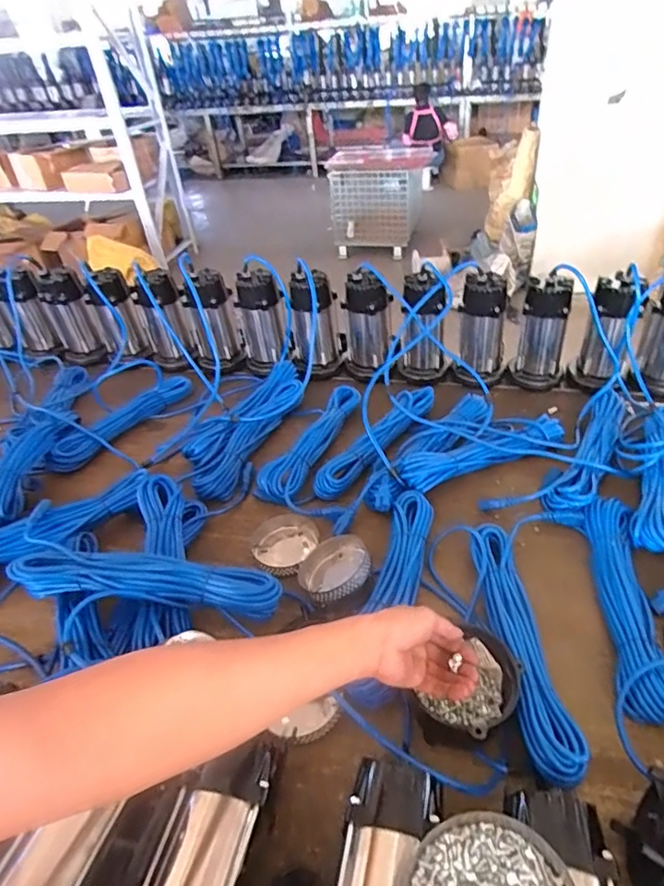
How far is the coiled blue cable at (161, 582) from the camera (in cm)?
71.9
